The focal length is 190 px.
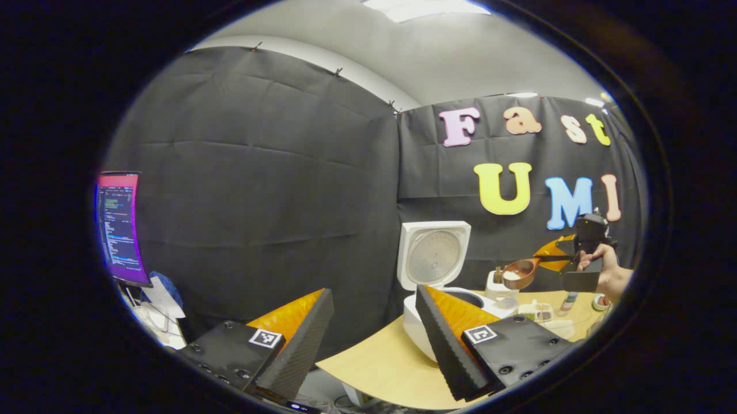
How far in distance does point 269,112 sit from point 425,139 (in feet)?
3.612

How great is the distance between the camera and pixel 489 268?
0.856 meters

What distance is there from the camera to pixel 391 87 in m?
2.690

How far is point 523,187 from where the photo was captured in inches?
29.90

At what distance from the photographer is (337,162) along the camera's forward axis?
37.74 inches

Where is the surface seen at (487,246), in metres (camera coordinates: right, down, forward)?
(0.681, 0.243, 0.884)

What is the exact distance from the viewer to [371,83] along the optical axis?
2314 millimetres

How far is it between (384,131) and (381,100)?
1.303 feet

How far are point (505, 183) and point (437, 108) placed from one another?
2.894ft

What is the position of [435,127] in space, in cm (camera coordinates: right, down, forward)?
(51.1, -71.6, 122.2)

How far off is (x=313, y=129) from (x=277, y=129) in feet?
0.687

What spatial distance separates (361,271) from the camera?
3.493 ft

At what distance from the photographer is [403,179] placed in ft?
4.477

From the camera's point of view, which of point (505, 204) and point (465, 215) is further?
point (465, 215)

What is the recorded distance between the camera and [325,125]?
89.0cm

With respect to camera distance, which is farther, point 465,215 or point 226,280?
point 465,215

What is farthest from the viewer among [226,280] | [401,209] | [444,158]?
[401,209]

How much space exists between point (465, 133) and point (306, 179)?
3.561 feet

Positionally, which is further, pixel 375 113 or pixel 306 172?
pixel 375 113

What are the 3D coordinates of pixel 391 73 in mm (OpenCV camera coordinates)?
(387, -2708, 2366)

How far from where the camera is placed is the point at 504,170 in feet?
2.809

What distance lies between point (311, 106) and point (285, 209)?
0.628 m

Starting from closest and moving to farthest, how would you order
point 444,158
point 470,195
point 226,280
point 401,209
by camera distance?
point 226,280 → point 470,195 → point 444,158 → point 401,209
